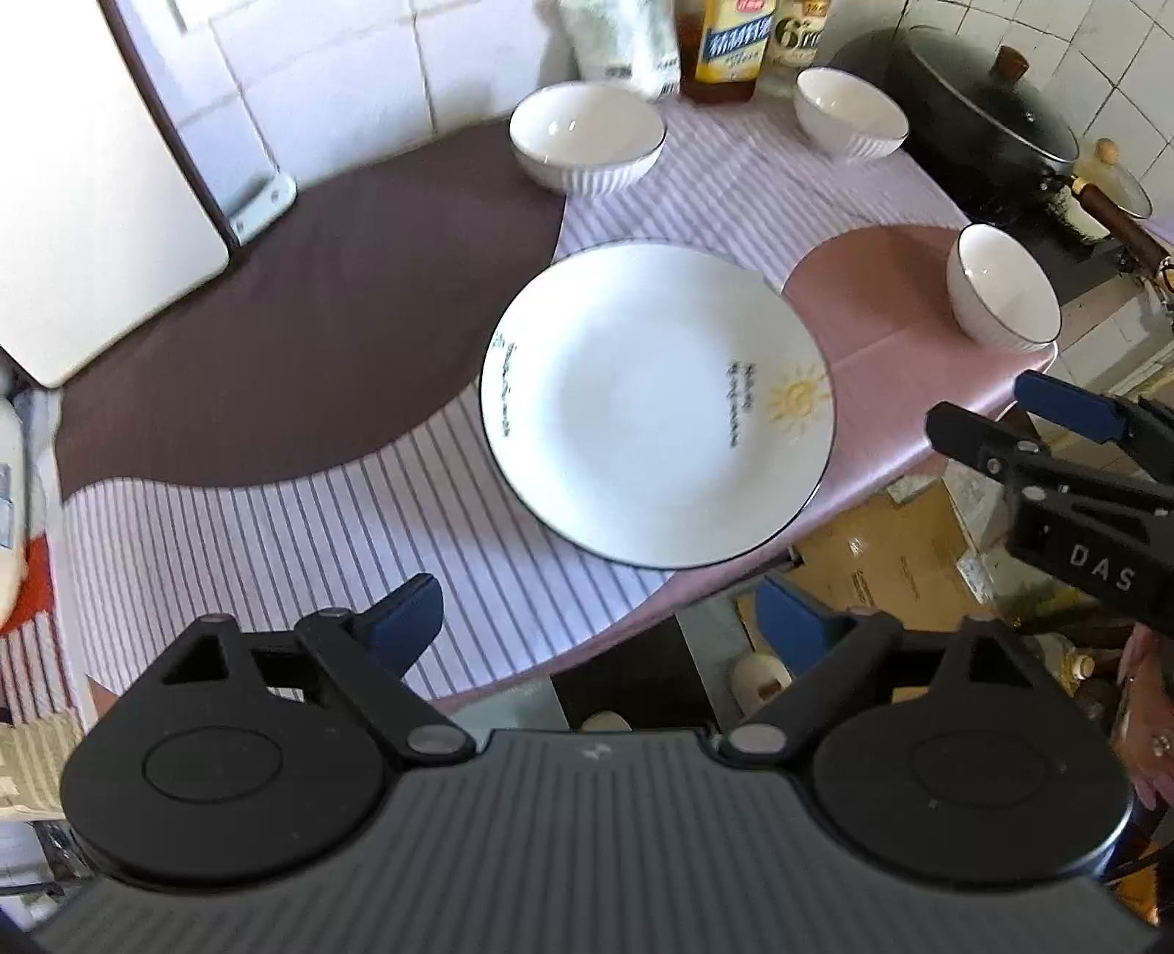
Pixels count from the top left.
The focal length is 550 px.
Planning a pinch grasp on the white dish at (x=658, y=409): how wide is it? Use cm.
Around 20 centimetres across.
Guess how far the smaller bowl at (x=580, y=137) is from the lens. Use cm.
I'd say 39 centimetres.
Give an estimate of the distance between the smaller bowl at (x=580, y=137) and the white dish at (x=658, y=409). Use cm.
Straight line: 24 centimetres.
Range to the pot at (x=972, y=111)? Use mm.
Approximately 363 millimetres.
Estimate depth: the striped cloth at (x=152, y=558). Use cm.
29 centimetres or so.
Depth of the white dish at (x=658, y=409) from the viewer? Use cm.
The camera is 32 centimetres from the white dish at (x=658, y=409).
